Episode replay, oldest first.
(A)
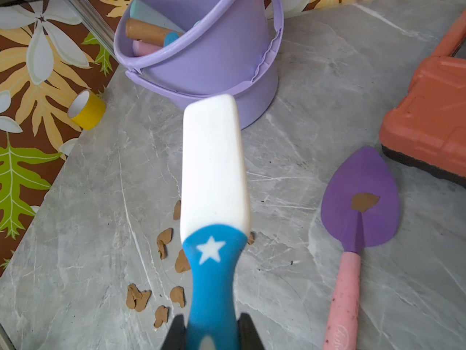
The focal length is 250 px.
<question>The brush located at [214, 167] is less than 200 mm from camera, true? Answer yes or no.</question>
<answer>yes</answer>
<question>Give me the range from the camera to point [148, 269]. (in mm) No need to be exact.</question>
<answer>approx. 362 mm</answer>
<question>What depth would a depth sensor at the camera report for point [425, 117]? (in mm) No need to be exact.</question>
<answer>approx. 247 mm</answer>
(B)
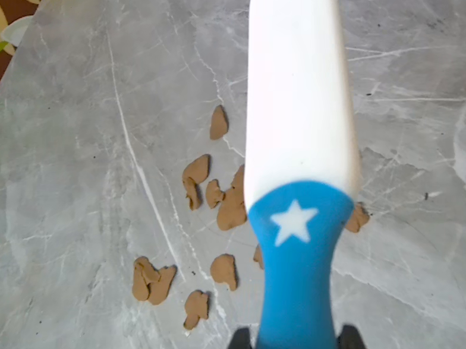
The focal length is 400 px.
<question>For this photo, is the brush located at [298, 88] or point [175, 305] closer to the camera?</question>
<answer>the brush located at [298, 88]</answer>
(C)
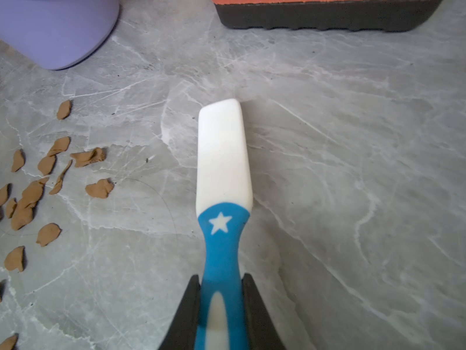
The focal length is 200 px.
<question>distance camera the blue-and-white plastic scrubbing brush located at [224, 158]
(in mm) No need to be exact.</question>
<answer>approx. 125 mm</answer>
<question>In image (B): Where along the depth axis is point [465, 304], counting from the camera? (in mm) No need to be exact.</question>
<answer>approx. 220 mm</answer>
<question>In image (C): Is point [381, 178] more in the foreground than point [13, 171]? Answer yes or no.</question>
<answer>yes</answer>
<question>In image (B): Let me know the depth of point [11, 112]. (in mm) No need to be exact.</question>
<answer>approx. 592 mm</answer>
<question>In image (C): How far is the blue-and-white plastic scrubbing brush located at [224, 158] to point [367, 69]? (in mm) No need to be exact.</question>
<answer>approx. 144 mm</answer>
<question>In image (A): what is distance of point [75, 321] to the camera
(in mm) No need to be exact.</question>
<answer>approx. 376 mm</answer>
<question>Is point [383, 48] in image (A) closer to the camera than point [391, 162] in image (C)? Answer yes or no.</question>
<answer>no</answer>
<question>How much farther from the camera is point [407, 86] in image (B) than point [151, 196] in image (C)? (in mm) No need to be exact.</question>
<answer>98 mm</answer>
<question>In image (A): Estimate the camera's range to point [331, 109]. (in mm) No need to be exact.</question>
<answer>approx. 358 mm</answer>
